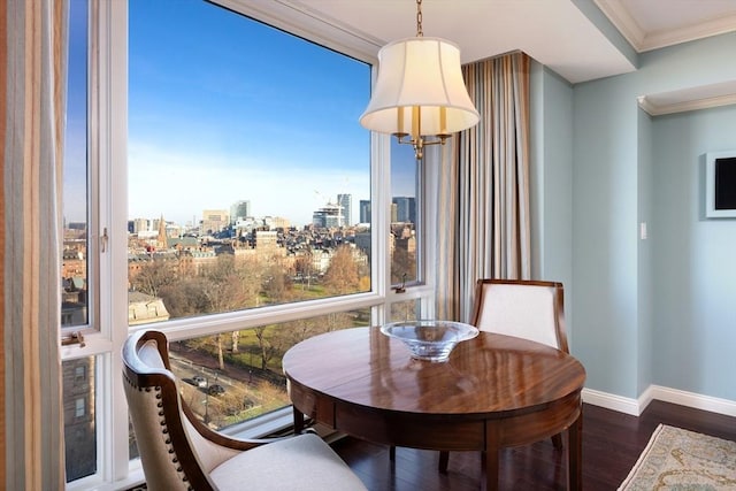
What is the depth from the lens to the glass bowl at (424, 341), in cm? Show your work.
Edge pixels: (380, 331), (479, 331)
Real size across the line of sight ≈ 40.0 cm
Apparent size = 479 − 380 = 99 px
Focal length ≈ 440 px
Distance from the camera = focal length × real size ÷ apparent size = 440 × 40.0 ÷ 99 = 177.8 cm
